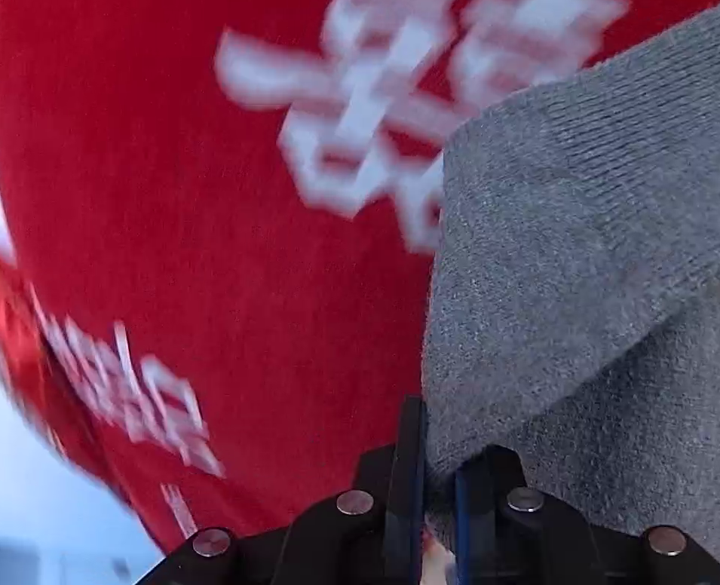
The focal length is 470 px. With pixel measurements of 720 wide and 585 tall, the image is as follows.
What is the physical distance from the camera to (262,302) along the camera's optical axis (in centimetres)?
32.3

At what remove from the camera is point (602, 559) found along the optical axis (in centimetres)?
6.0

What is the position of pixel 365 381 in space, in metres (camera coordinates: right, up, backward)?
(0.003, -0.065, -0.338)

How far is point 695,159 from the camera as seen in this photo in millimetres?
88

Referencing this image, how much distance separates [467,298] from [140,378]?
41.4cm

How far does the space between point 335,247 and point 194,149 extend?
11.1cm

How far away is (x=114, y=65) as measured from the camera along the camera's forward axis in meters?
0.251

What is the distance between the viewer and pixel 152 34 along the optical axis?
0.233 m

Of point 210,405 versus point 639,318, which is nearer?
point 639,318

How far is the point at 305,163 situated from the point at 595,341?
201 millimetres

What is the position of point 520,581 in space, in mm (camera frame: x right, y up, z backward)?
(25, -48, -63)

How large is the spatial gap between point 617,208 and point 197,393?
40.0cm

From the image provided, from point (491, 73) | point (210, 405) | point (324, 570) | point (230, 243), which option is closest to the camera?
point (324, 570)

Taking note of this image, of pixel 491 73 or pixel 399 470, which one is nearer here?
pixel 399 470

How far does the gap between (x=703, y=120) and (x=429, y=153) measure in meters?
0.155

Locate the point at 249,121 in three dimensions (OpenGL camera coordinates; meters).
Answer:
(-0.066, 0.097, -0.250)

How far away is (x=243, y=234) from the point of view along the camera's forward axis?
0.295m

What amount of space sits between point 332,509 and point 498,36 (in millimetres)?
207

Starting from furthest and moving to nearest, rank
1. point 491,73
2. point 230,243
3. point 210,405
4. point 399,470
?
point 210,405 → point 230,243 → point 491,73 → point 399,470

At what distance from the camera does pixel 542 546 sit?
6.2 centimetres

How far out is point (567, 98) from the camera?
110 millimetres

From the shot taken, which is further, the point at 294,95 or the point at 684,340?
the point at 294,95

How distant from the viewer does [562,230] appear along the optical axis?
106mm
